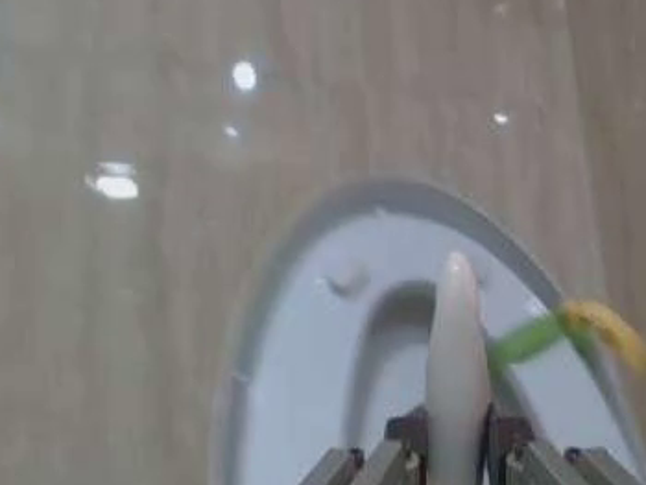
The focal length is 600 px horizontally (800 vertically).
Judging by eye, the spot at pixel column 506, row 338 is 21.9 in from the camera.
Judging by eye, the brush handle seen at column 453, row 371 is 8.0 in from the camera.
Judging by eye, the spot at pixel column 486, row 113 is 38.9 in from the camera.
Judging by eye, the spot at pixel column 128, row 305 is 31.1 in from the camera.
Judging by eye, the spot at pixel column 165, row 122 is 33.3 in from the camera.
